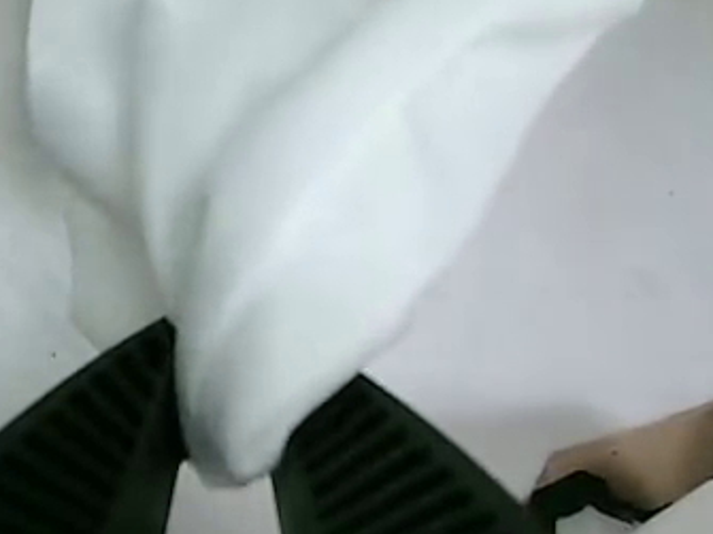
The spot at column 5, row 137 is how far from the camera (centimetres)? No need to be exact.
18
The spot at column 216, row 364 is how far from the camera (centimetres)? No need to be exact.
12
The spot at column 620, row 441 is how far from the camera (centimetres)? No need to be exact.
25
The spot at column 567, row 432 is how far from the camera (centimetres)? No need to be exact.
24
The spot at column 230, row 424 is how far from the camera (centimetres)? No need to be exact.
12
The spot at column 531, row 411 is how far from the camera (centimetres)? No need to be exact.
23
